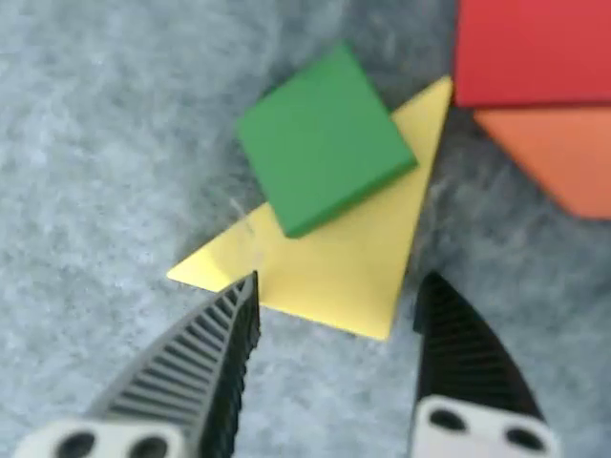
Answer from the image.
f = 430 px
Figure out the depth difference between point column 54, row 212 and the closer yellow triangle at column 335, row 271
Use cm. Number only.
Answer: 2.8
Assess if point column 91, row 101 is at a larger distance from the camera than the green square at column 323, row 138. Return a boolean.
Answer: true
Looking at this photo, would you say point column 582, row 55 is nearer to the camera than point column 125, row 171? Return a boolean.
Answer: true
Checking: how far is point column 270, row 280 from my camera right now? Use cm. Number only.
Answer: 13.1
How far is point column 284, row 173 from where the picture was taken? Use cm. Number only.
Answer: 11.5
